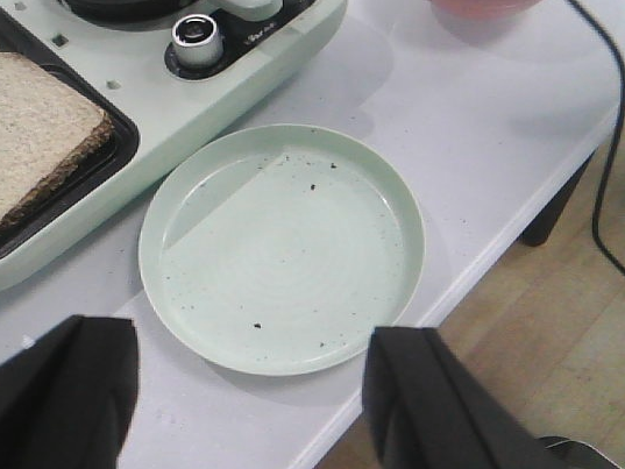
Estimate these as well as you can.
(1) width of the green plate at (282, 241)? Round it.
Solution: about 0.18 metres
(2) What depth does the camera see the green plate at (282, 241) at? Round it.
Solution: about 0.39 metres
